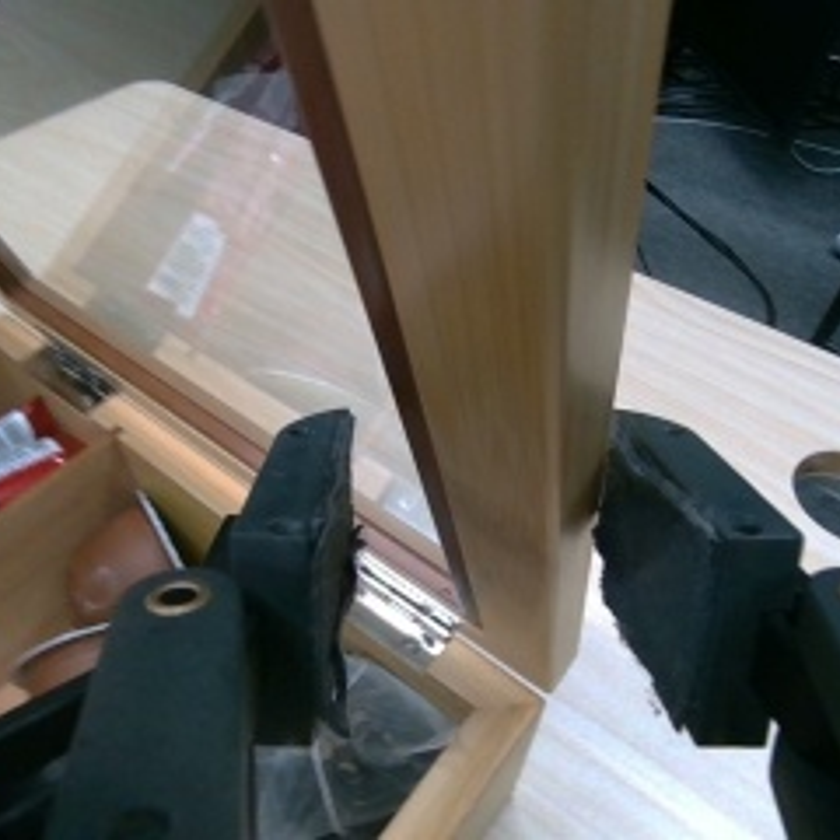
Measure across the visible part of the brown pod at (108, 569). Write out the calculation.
Physical span ≈ 3.1 cm
Edge pixels: (71, 603), (153, 531)
Apparent span = √((153 − 71)² + (603 − 531)²) = 109 px
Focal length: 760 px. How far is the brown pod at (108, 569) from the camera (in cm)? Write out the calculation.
Depth = focal length × physical span ÷ apparent span = 760 × 3.1 ÷ 109 = 21.6 cm
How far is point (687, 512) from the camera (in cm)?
7.7
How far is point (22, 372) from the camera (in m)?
0.258
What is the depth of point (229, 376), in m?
0.229
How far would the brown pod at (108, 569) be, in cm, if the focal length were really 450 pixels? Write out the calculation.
Depth = focal length × physical span ÷ apparent span = 450 × 3.1 ÷ 109 = 12.8 cm
